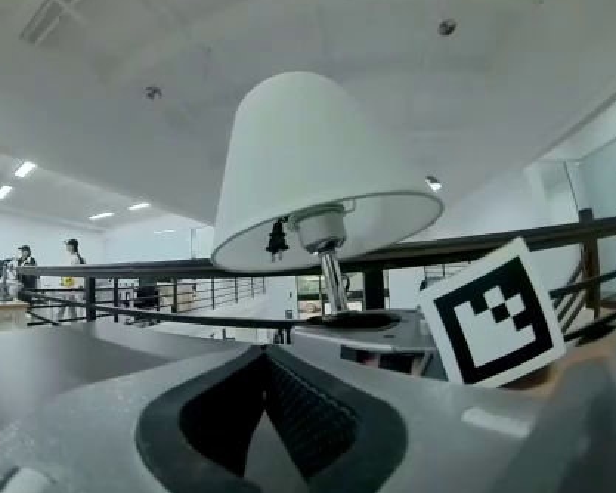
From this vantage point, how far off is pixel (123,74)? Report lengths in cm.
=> 185.1 cm
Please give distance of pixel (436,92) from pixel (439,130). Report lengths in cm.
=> 107.7 cm
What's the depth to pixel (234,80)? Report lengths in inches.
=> 102.5 in
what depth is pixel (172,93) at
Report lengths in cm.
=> 250.4 cm
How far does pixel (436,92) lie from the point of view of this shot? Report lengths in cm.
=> 310.5 cm
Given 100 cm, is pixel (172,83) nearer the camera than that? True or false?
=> false
